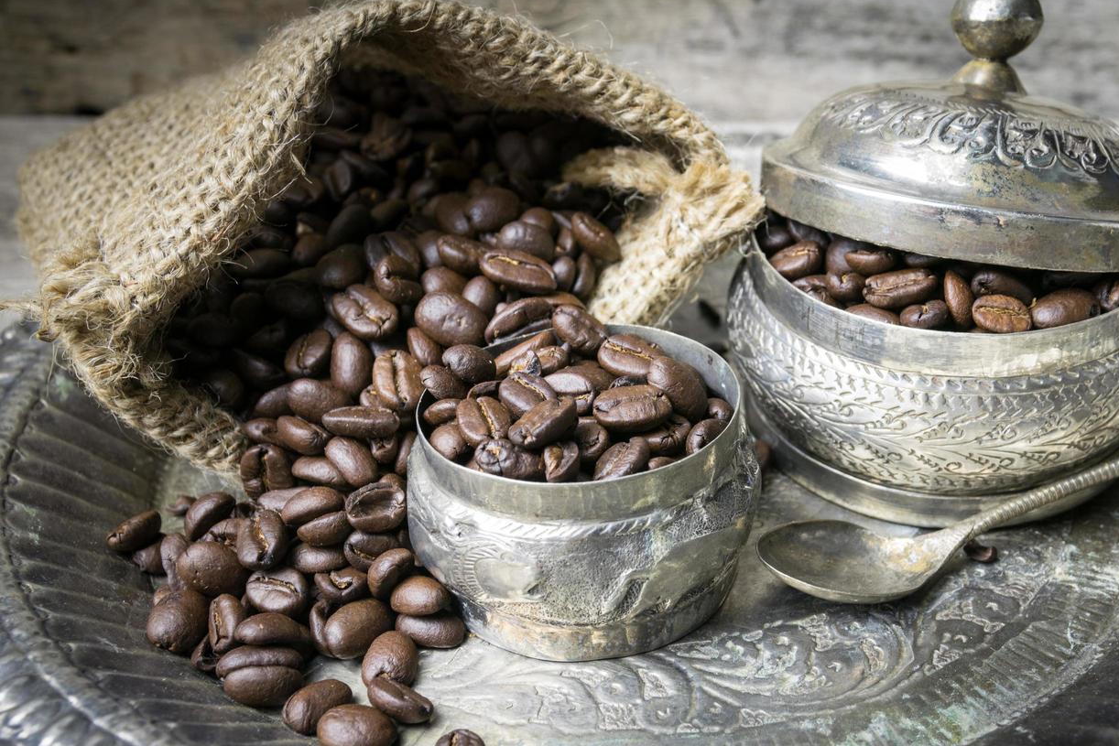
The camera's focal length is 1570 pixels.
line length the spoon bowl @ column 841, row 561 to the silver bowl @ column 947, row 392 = 3.4 cm
